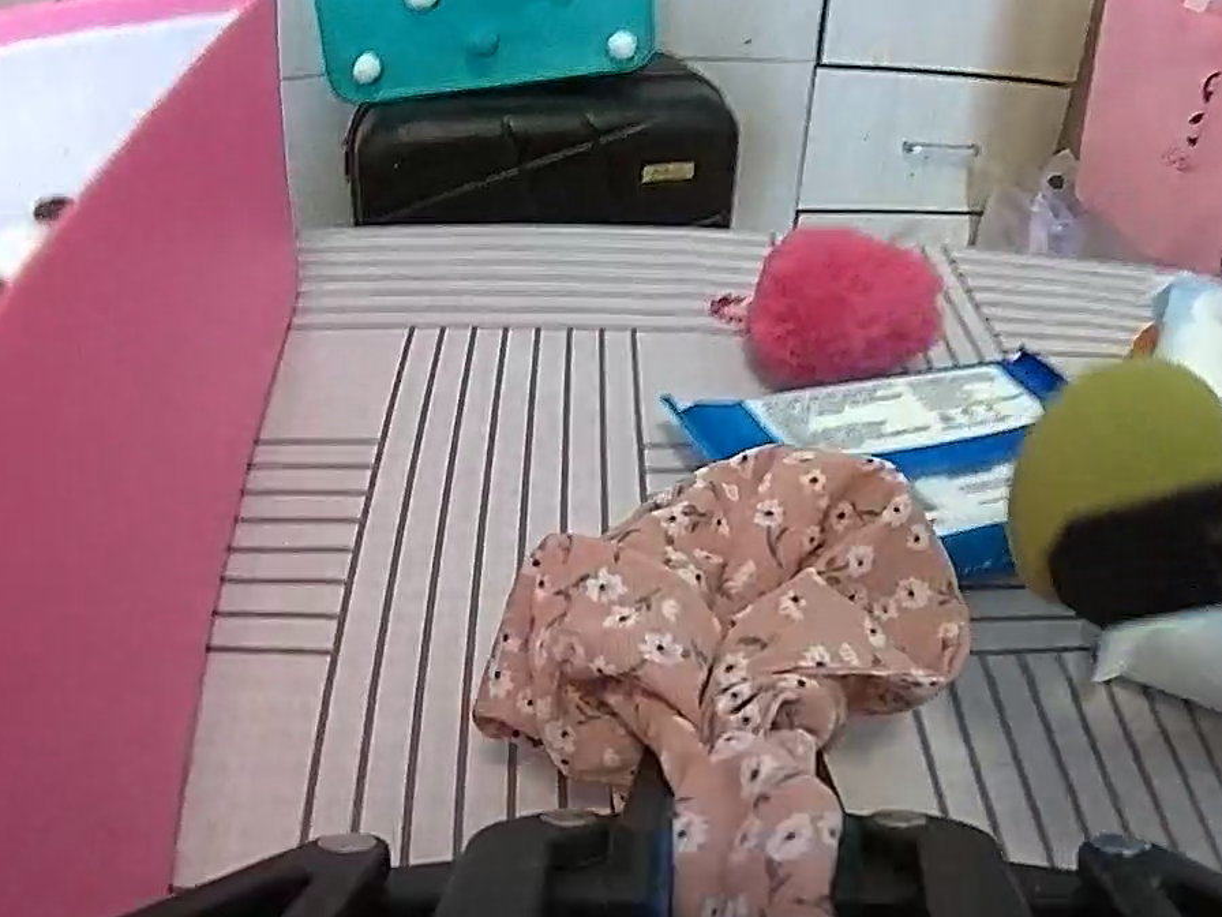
Input: Which way should a virtual pan shift the view, left or right, so that the fuzzy pink pompom at (843,300) drifts toward the edge?
Output: left
Input: If one arm comes in from the left edge of the photo and another from the right, which arm is nearer to the blue wipes packet at (949,430), right or left?
Output: right
Input: If a sonar at the camera pinged, whose echo would come back last, the fuzzy pink pompom at (843,300) or the pink floral fabric scrunchie at (783,590)?
Output: the fuzzy pink pompom
Input: If the wrist turned the camera toward the fuzzy pink pompom at (843,300), would it be turning left or right?
Output: right
Input: If one sentence says the blue wipes packet at (949,430) is not left of centre and another says the blue wipes packet at (949,430) is not right of centre, which sentence is wrong, the second or the first?
Output: the second
